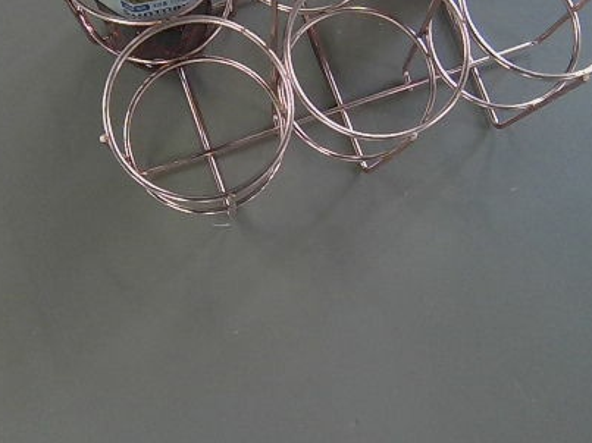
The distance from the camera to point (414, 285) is 42.4 centimeters.
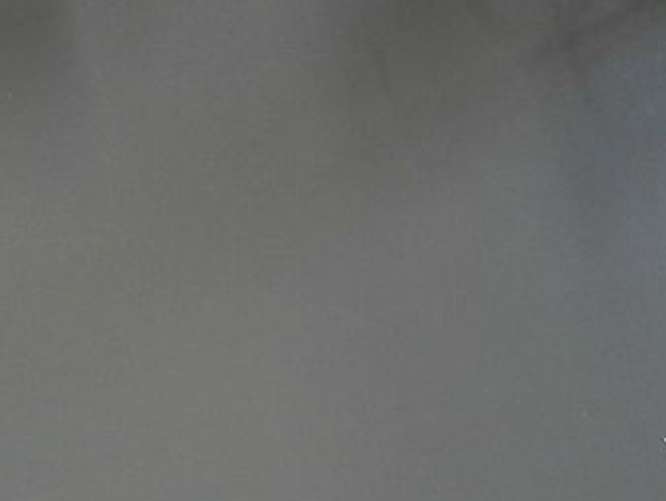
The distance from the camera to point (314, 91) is 43.1 centimeters.
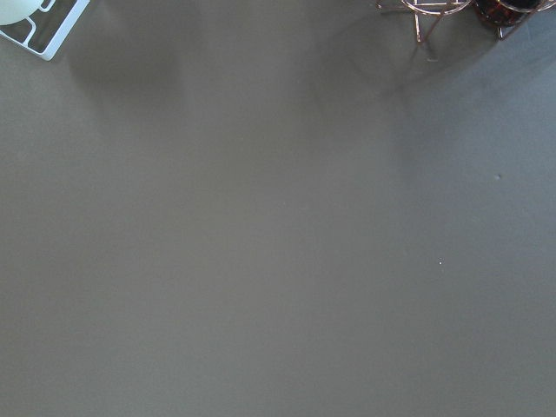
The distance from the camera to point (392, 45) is 43.4 centimeters.
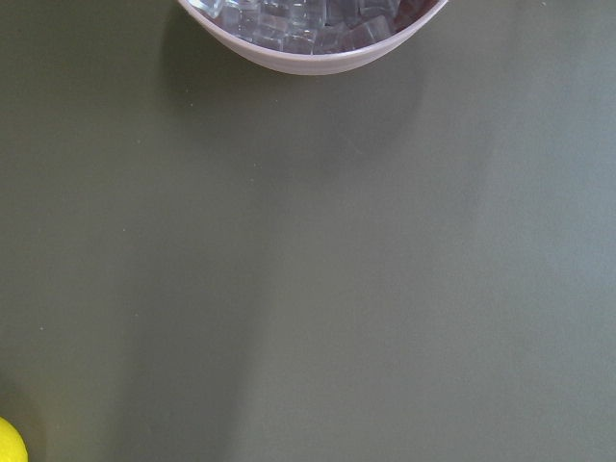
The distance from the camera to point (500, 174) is 34.0 centimeters.
